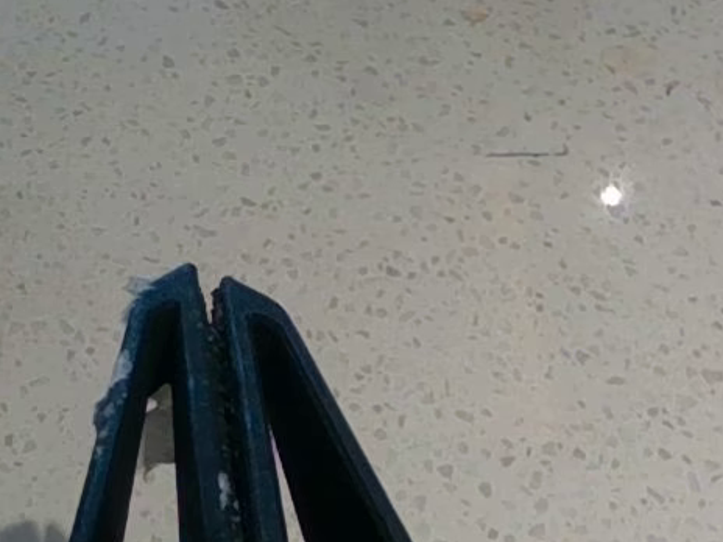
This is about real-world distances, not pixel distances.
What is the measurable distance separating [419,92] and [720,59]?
10.2 centimetres

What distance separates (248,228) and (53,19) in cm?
10.5

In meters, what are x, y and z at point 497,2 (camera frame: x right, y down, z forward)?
(0.043, -0.091, 0.372)

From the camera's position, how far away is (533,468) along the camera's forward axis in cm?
27.6

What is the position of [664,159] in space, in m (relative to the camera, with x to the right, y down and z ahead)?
(0.089, -0.033, 0.344)

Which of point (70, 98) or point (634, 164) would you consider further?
point (634, 164)

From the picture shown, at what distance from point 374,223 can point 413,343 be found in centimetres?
4.1

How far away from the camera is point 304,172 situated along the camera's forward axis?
315 millimetres

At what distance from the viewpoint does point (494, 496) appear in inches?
10.59

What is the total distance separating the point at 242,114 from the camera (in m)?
0.323

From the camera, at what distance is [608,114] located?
350 millimetres

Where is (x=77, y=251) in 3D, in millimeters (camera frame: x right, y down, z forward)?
(-81, -6, 283)

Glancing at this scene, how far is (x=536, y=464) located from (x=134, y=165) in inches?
5.61

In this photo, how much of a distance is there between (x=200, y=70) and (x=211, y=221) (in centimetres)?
6.0

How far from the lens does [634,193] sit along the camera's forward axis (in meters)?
0.334

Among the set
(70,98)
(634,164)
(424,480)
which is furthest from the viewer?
(634,164)

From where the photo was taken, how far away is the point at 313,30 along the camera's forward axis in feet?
1.146

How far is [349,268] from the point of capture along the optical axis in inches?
11.75

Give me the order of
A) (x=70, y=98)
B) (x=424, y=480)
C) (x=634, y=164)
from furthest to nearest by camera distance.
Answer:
(x=634, y=164) > (x=70, y=98) > (x=424, y=480)

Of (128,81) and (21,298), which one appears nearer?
(21,298)

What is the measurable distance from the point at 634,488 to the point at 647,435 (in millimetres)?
16

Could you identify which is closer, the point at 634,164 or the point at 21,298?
the point at 21,298

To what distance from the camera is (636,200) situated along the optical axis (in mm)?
332
